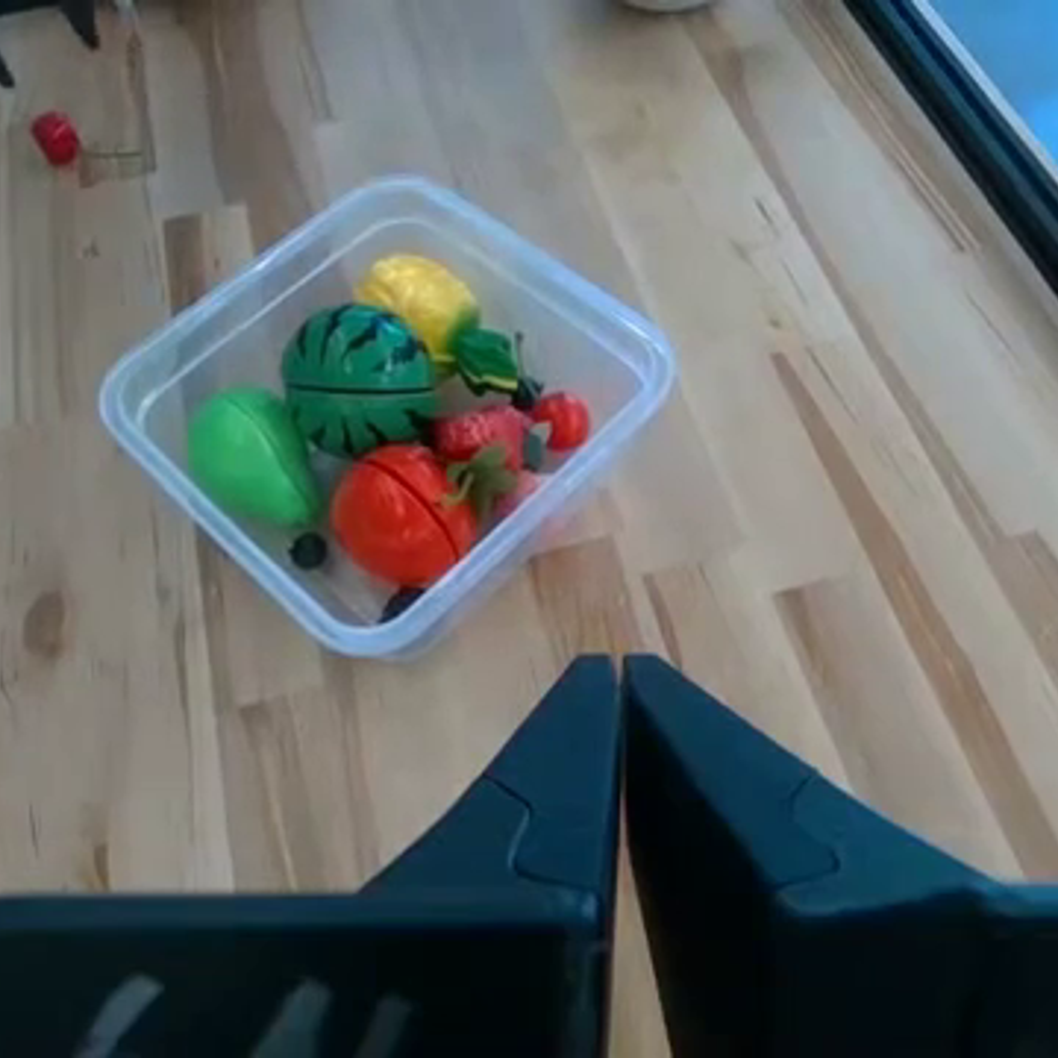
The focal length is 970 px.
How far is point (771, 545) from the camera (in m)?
0.39
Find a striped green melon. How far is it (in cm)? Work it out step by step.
Location: (357, 365)
Edges: (286, 399), (427, 357)
Apparent size = sqrt((427 - 286)^2 + (399 - 357)^2) = 147 px
Actual size: about 5.8 cm
Distance = focal length * actual size / apparent size = 970 * 5.8 / 147 = 38.3 cm
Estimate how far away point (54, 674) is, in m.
0.38
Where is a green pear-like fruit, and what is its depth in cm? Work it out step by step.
Location: (254, 471)
Edges: (254, 389), (254, 518)
Apparent size = 518 - 389 = 129 px
Actual size: about 5.3 cm
Distance = focal length * actual size / apparent size = 970 * 5.3 / 129 = 39.9 cm
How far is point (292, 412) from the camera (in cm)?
38.3
